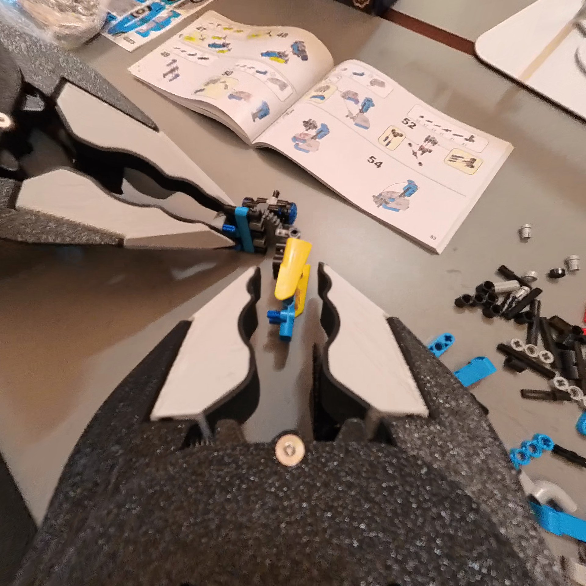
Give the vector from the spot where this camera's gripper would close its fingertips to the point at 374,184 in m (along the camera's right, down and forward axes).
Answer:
(0.067, -0.073, 0.047)

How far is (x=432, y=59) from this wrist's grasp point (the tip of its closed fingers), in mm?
280

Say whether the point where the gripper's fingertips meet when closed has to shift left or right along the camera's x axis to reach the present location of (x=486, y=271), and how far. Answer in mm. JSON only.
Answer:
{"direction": "right", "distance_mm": 137}

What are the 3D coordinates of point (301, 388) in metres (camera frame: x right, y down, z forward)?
(0.005, 0.060, 0.155)

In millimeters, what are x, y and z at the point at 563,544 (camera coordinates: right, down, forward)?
(135, 126, 123)

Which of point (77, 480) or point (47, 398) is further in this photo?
point (47, 398)

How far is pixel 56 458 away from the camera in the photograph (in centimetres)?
14.9

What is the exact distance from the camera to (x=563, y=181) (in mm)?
193

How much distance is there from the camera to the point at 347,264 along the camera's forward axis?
7.13 inches

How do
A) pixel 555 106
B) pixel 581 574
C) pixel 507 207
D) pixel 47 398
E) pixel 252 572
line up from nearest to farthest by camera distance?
pixel 252 572 → pixel 581 574 → pixel 47 398 → pixel 507 207 → pixel 555 106

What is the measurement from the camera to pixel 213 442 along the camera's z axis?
0.062m

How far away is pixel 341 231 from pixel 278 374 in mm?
115

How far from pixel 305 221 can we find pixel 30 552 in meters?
0.251

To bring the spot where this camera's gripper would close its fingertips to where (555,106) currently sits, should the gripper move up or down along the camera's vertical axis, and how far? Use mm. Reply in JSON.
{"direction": "up", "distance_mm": 151}

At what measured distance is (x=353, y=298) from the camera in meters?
0.104

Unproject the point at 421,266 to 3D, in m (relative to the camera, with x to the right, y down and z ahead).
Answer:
(0.093, -0.019, 0.177)

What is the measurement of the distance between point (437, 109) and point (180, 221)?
0.819ft

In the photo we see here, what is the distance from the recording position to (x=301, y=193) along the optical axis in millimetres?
204

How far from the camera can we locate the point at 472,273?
0.173 metres

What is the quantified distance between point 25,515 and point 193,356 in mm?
168

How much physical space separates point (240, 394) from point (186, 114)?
0.285 meters

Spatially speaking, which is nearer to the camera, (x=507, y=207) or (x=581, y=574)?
(x=581, y=574)

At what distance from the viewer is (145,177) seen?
6.15 inches

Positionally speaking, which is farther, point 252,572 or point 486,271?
point 486,271

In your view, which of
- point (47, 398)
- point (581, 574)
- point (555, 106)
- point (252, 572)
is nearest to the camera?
point (252, 572)

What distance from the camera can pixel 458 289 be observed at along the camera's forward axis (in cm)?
17.0
